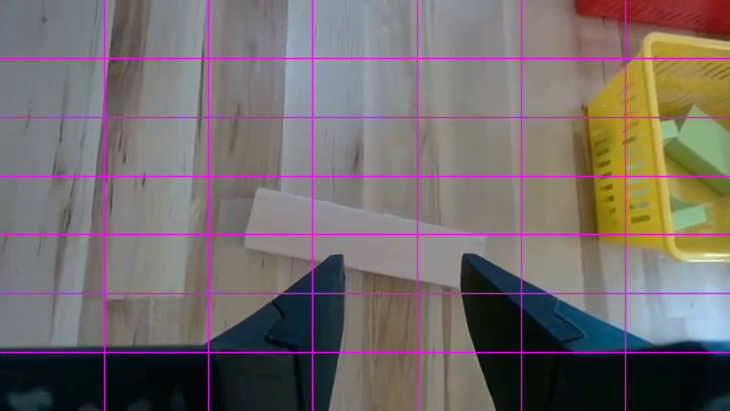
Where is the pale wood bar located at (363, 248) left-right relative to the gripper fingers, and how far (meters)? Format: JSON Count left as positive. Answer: {"left_m": 0.015}
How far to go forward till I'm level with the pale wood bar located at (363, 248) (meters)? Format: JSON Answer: {"result_m": 0.075}
